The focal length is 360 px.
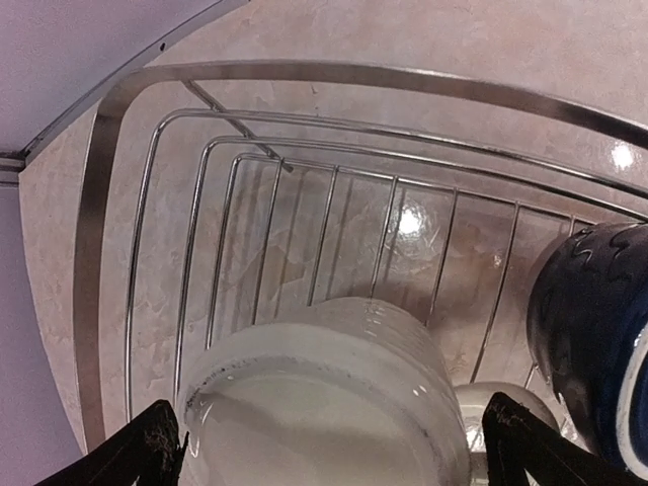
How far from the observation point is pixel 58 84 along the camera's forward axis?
261mm

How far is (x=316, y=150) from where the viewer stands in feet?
0.669

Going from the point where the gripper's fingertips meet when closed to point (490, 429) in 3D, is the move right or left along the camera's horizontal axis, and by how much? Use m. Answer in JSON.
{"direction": "right", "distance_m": 0.047}

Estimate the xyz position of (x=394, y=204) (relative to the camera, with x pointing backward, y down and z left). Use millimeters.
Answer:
(-191, -22, -37)

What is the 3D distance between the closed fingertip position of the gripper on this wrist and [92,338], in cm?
10.9

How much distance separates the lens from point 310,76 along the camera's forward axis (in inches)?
3.62

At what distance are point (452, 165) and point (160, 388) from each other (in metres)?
0.266

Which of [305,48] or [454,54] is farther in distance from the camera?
[305,48]

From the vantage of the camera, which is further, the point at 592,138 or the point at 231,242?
the point at 231,242

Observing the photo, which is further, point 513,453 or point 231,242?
point 231,242

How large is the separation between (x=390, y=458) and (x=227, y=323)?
169 millimetres

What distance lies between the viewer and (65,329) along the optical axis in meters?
0.296

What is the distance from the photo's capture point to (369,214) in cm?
19.6

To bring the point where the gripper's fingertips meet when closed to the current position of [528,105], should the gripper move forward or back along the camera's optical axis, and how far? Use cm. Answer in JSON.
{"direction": "back", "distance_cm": 2.0}

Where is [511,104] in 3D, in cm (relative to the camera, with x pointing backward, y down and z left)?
(-7.7, -3.5, -4.7)

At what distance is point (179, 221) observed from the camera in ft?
0.778

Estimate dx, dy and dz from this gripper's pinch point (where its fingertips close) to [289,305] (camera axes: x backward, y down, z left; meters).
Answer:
(-0.119, -0.014, 0.023)

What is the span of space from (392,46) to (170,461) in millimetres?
224

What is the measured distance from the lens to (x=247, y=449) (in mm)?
91

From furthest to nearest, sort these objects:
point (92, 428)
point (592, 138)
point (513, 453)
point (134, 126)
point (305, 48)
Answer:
point (134, 126) > point (305, 48) > point (592, 138) > point (92, 428) > point (513, 453)

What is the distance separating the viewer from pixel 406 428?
7.8 cm

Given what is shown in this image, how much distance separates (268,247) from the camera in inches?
8.50

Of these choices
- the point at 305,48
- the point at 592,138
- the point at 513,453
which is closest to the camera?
the point at 513,453

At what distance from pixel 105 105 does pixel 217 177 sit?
11.6cm

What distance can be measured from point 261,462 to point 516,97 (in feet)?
0.396

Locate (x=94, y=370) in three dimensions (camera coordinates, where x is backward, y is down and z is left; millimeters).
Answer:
(-132, 57, 105)

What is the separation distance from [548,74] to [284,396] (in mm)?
205
